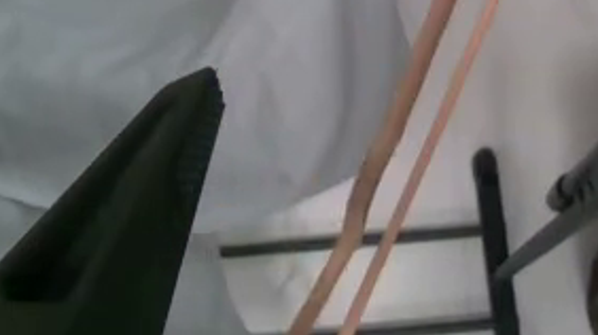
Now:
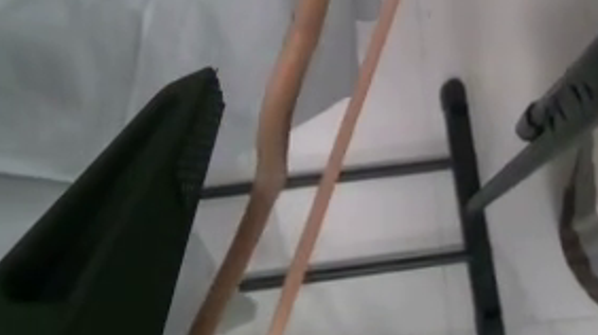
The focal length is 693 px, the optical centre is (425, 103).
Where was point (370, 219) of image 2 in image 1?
[400, 283]
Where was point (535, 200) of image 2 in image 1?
[563, 271]
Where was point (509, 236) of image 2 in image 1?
[537, 306]
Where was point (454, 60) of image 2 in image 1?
[486, 130]
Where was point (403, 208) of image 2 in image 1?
[433, 274]
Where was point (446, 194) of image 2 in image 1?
[475, 261]
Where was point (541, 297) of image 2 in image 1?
out of view
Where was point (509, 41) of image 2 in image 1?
[541, 113]
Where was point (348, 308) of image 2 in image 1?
out of view
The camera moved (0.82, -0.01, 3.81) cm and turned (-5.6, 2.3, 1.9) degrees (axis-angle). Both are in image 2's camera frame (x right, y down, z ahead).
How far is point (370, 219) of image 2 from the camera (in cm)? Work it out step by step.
Same point in image 1: (400, 283)
Lens distortion: small
With the camera's turn undone = (400, 283) rotated by (5.6, -2.3, -1.9) degrees = (378, 214)
Disparity in x = 378 - 370 = 8 px, too small to triangulate
Depth ~ 106.9 cm
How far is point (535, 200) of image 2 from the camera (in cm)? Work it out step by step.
Same point in image 1: (563, 271)
Lens distortion: small
With the camera's turn undone = (563, 271) rotated by (5.6, -2.3, -1.9) degrees = (536, 196)
Disparity in y = 196 - 200 = -4 px, too small to triangulate
Depth ~ 110.3 cm
